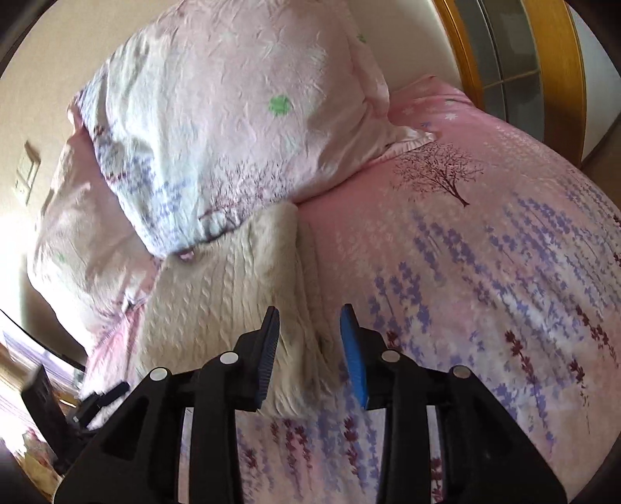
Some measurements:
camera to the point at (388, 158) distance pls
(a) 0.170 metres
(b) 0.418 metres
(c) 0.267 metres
c
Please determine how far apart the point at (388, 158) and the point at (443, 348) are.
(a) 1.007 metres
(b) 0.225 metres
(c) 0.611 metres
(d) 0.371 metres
b
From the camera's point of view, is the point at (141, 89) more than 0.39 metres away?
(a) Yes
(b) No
b
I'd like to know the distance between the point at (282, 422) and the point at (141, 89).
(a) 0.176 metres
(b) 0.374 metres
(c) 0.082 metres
b
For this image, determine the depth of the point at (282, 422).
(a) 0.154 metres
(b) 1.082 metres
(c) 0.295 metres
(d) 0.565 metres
a
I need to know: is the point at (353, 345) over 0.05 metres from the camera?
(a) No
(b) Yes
b
